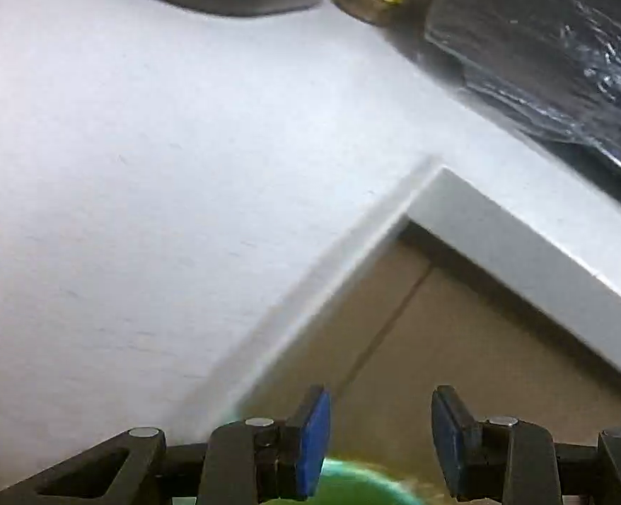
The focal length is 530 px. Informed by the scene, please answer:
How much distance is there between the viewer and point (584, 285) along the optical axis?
33.5 centimetres

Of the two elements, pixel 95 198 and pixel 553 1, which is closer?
pixel 95 198

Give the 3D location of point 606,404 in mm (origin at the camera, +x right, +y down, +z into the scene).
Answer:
(243, 127, 376)

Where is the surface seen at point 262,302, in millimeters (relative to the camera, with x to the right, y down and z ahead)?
(-21, 21, 226)

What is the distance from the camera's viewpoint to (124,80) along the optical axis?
31.6cm

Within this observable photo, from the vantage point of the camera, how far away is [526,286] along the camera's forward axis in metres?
0.356

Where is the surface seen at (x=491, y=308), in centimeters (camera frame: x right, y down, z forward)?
(14.1, 4.3, 39.6)

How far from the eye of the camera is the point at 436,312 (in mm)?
424

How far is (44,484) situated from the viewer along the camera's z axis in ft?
0.242

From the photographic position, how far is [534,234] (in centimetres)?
33.8

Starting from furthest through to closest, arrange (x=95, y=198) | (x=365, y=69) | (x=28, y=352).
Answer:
1. (x=365, y=69)
2. (x=95, y=198)
3. (x=28, y=352)

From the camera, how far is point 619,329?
13.06 inches

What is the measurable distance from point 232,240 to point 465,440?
16.7 centimetres

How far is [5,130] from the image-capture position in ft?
0.809

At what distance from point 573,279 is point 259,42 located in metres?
0.312

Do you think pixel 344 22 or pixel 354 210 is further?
pixel 344 22

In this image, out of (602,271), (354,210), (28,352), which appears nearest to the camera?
(28,352)

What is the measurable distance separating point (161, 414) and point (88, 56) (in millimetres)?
260

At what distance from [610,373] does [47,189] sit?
1.325 ft

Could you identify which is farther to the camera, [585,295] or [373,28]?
[373,28]

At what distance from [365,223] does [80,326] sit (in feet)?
0.539

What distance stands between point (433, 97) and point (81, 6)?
1.050 feet

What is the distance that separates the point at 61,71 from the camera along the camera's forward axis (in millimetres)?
300
